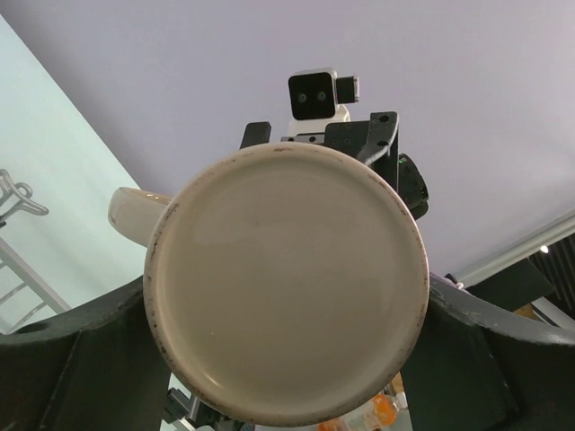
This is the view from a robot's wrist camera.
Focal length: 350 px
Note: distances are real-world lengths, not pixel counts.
Prompt: Quick check: how far is point x=88, y=394 from point x=500, y=39? No need to be exact.
Response: 864 millimetres

Prompt: depth of point x=2, y=113
No need to be exact.
Response: 465 millimetres

Prompt: Please compare point x=500, y=39 and point x=420, y=244 and say which is nearer to the camera.
Response: point x=420, y=244

